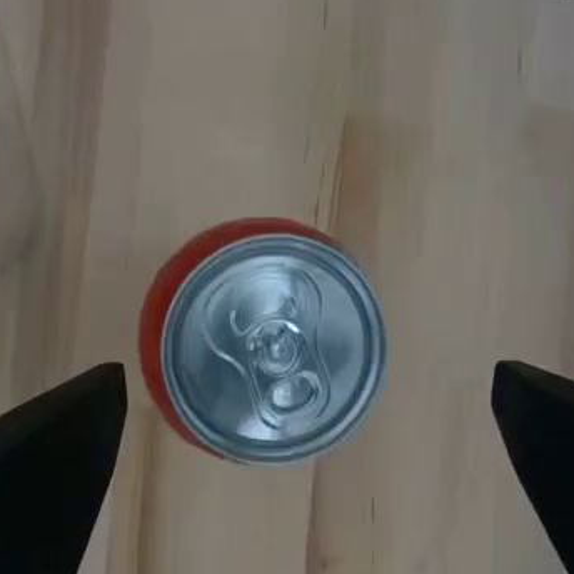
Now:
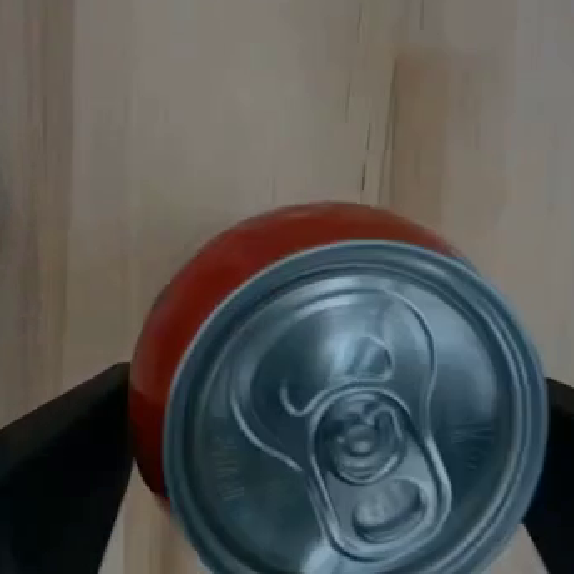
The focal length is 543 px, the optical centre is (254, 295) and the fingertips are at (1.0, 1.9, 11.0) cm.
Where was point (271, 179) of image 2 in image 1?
[243, 206]
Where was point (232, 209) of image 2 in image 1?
[210, 222]
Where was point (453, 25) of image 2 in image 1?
[389, 100]
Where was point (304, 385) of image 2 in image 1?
[244, 318]
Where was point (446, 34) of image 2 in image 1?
[383, 104]
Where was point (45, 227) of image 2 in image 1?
[69, 233]
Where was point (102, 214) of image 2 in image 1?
[115, 226]
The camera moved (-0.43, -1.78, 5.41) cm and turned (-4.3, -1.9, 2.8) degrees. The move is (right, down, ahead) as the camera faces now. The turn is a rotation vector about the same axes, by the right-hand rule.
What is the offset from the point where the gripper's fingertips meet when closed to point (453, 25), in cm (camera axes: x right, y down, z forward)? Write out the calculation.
Same point in image 1: (389, 100)
Lens distortion: small
With the camera's turn undone = (389, 100) rotated by (4.3, 1.9, -2.8) degrees = (402, 44)
Disparity in x = 402 - 453 = -51 px
Pixels from centre = 402 - 254 = 148 px
Depth = (focal length * move right - pixels from centre * move ahead) / disparity = (543 * (-0.43) - 148 * 5.41) / (-51) = (-233.49 - 800.68) / (-51) = -1034.17 / (-51) = 20.3 cm
Right of the camera ≈ 7.5 cm
Down from the camera ≈ -10.3 cm
From the fingertips = (right, down, depth) - fingertips = (7.5, -10.3, 20.3) - (1.0, 1.9, 11.0) = (6.5, -12.2, 9.3) cm
Would closing now pinch that exact spot? no
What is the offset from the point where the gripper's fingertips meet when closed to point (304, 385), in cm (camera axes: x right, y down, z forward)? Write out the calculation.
Same point in image 1: (244, 318)
Lens distortion: small
With the camera's turn undone = (244, 318) rotated by (4.3, 1.9, -2.8) degrees = (262, 277)
Disparity in y = 277 - 385 = -108 px
Pixels from centre = 277 - 295 = -18 px
Depth = (focal length * move down - pixels from centre * move ahead) / disparity = (543 * (-1.78) - (-18) * 5.41) / (-108) = (-966.54 - (-97.38)) / (-108) = -869.16 / (-108) = 8.0 cm
Right of the camera = (x - centre x) * depth / focal length = (304 - 254) * 8.0 / 543 = 0.7 cm
Down from the camera = (y - centre y) * depth / focal length = (385 - 295) * 8.0 / 543 = 1.3 cm
From the fingertips = (right, down, depth) - fingertips = (0.7, 1.3, 8.0) - (1.0, 1.9, 11.0) = (-0.3, -0.6, -3.0) cm
Would closing now pinch that exact spot? maybe
